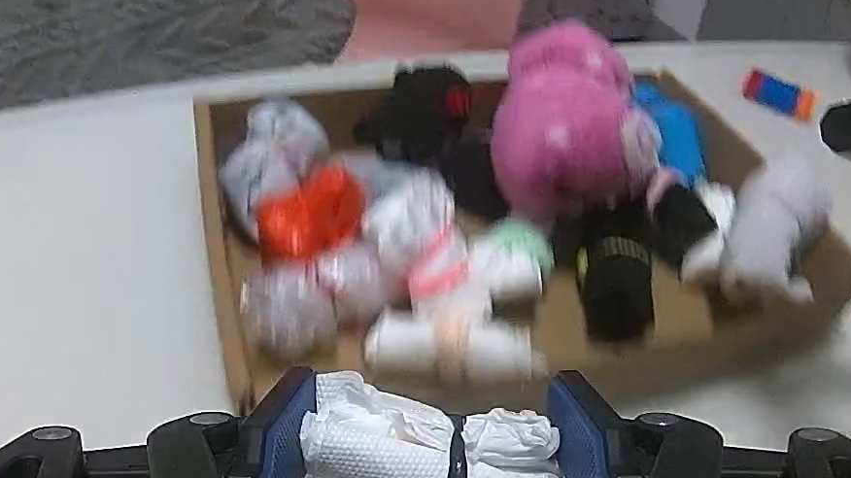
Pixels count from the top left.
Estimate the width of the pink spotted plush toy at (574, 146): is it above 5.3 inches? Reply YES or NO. NO
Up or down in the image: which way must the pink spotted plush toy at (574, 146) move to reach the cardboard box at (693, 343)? down
